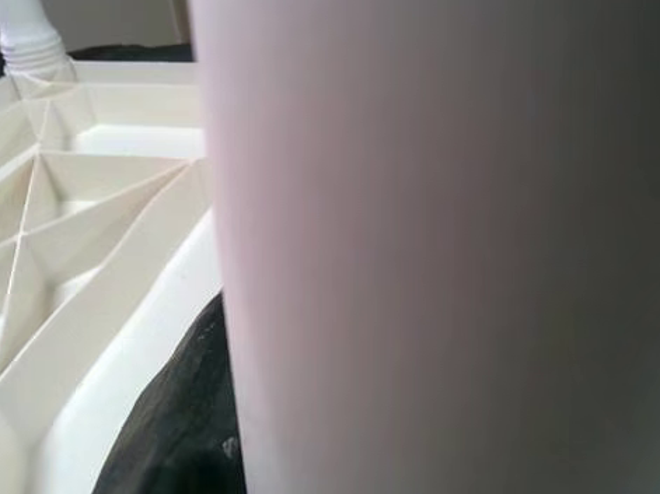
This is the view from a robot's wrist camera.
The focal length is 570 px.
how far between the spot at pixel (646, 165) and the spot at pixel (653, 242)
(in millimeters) 7 millimeters
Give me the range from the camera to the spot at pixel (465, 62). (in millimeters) 42 millimeters
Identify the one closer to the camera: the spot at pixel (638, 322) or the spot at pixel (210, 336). the spot at pixel (638, 322)
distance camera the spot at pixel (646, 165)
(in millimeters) 43 millimeters
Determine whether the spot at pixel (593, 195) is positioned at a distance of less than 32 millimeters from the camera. no
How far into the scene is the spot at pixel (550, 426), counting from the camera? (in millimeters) 56 millimeters
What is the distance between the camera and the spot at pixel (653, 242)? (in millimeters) 46 millimeters
